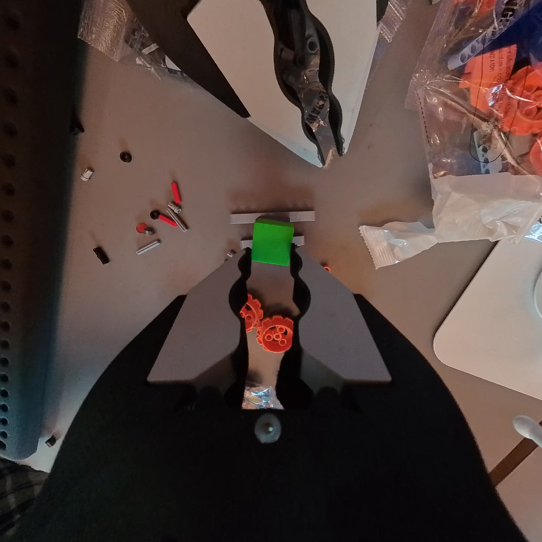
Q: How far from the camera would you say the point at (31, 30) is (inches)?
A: approx. 5.8in
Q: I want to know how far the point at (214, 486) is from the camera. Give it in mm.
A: approx. 41mm
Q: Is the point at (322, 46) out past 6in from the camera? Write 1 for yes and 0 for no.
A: 0
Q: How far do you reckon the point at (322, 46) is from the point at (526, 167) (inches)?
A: approx. 6.0in
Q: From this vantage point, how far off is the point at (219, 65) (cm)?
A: approx. 9.2cm
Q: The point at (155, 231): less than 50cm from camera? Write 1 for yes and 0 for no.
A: 1
